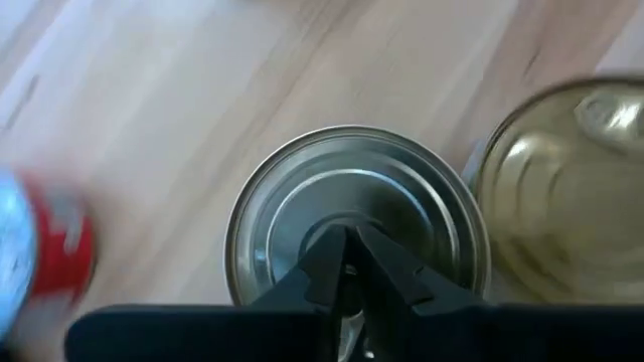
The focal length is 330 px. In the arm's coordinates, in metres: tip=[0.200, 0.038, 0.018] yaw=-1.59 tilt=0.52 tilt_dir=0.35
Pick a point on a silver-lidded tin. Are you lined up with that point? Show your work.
Silver-lidded tin: pixel (352, 215)
Spot straight below the gripper: (362, 238)
Offset right in the picture: about -0.002 m
Offset up in the picture: about 0.009 m
Picture right, in the arm's axes = (cos(yaw), sin(yaw)) = (cos(-1.59), sin(-1.59)) = (-0.019, -1.000)
Picture up, in the arm's axes = (-sin(yaw), cos(yaw)) = (1.000, -0.019)
Move = offset right * picture right + offset up * picture up = -0.002 * (-0.019, -1.000) + 0.009 * (1.000, -0.019) = (0.009, 0.002) m
Goal = tip + move = (0.200, 0.038) + (0.009, 0.002) = (0.209, 0.040) m
Length of the move = sqrt(0.009^2 + 0.002^2) = 0.009 m
Lined up (within 0.02 m)? 0.009 < 0.02, so yes
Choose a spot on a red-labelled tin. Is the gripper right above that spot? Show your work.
Red-labelled tin: pixel (40, 252)
Spot straight below the gripper: (362, 238)
Offset right in the picture: about -0.140 m
Offset up in the picture: about -0.008 m
Picture right, in the arm's axes = (cos(yaw), sin(yaw)) = (cos(-1.59), sin(-1.59)) = (-0.019, -1.000)
Picture up, in the arm's axes = (-sin(yaw), cos(yaw)) = (1.000, -0.019)
Move = offset right * picture right + offset up * picture up = -0.140 * (-0.019, -1.000) + (-0.008) * (1.000, -0.019) = (-0.005, 0.140) m
Goal = tip + move = (0.200, 0.038) + (-0.005, 0.140) = (0.195, 0.178) m
Length of the move = sqrt((-0.005)^2 + 0.140^2) = 0.140 m
Lined up (within 0.02 m)? 0.140 >= 0.02, so no
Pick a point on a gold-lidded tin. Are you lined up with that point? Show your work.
Gold-lidded tin: pixel (574, 191)
Spot straight below the gripper: (362, 238)
Offset right in the picture: about 0.083 m
Offset up in the picture: about 0.018 m
Picture right, in the arm's axes = (cos(yaw), sin(yaw)) = (cos(-1.59), sin(-1.59)) = (-0.019, -1.000)
Picture up, in the arm's axes = (-sin(yaw), cos(yaw)) = (1.000, -0.019)
Move = offset right * picture right + offset up * picture up = 0.083 * (-0.019, -1.000) + 0.018 * (1.000, -0.019) = (0.016, -0.083) m
Goal = tip + move = (0.200, 0.038) + (0.016, -0.083) = (0.216, -0.045) m
Length of the move = sqrt(0.016^2 + (-0.083)^2) = 0.085 m
Lined up (within 0.02 m)? 0.085 >= 0.02, so no
